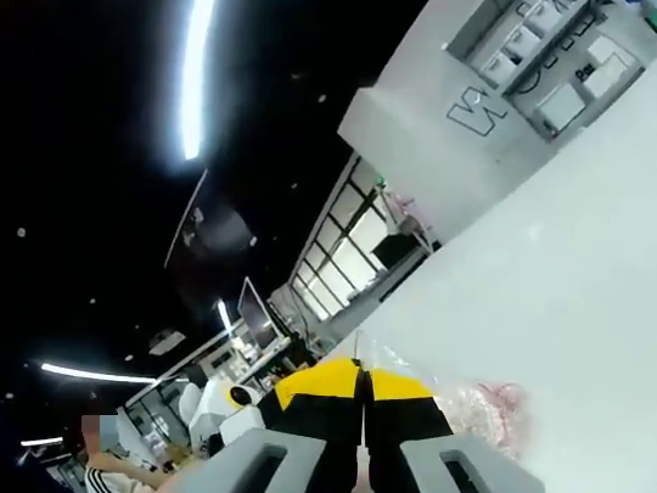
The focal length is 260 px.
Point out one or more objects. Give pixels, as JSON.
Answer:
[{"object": "white counter", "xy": [610, 301]}]

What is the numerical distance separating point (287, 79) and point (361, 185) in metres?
2.218

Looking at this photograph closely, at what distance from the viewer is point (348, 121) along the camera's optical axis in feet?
9.545

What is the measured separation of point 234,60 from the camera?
1.740m

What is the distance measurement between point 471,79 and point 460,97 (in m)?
0.240

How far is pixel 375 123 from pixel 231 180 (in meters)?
1.862

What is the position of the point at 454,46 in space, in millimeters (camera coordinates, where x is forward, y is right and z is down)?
(1435, 953, -1650)

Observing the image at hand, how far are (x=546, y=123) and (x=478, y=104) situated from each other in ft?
2.466

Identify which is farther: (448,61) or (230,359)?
(230,359)

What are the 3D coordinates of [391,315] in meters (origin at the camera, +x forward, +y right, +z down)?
(0.694, 0.175, 0.197)

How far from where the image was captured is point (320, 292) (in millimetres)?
6014

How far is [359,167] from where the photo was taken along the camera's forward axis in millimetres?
3966

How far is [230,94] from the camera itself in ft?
6.688

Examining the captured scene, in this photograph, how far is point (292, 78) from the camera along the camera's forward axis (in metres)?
2.302

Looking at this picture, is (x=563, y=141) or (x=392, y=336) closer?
(x=392, y=336)

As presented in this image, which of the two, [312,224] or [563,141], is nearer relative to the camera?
[563,141]

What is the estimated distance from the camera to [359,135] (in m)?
2.895

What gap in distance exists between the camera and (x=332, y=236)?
515.9 centimetres
